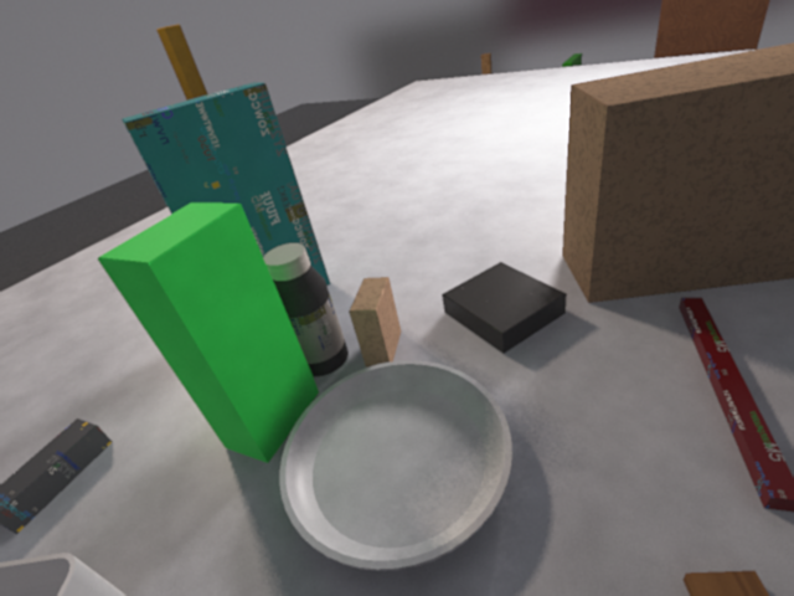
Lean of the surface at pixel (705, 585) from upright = 90 degrees
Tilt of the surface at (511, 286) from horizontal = 0 degrees
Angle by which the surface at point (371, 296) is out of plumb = 90 degrees
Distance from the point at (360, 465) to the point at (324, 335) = 101 mm
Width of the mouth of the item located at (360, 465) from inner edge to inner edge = 132 mm
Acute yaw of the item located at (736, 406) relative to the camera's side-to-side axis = 76 degrees
